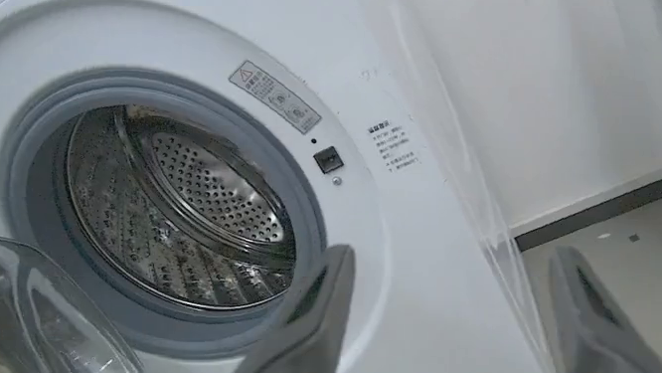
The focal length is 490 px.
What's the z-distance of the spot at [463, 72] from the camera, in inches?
Somewhere near 35.0 inches.
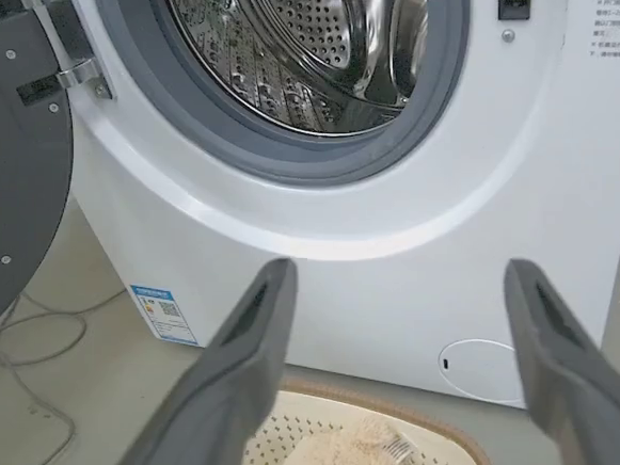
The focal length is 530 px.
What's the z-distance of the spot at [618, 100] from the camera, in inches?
Somewhere near 13.4 inches.
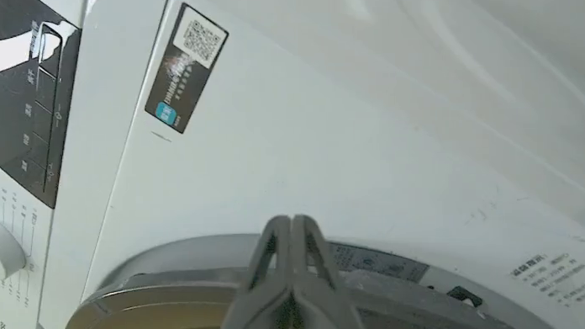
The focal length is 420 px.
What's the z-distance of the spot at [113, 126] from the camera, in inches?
Somewhere near 10.1 inches.
